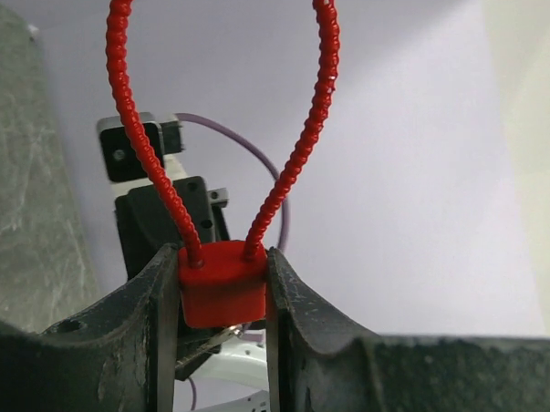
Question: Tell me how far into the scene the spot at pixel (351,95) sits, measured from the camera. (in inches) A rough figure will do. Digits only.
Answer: 32

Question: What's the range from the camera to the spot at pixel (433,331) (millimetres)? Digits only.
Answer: 848

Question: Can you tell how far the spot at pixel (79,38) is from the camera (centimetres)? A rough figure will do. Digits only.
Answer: 79

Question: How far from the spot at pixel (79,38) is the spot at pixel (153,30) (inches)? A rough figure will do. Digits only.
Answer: 6

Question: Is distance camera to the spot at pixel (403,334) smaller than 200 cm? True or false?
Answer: True

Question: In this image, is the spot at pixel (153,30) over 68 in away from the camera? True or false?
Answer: False

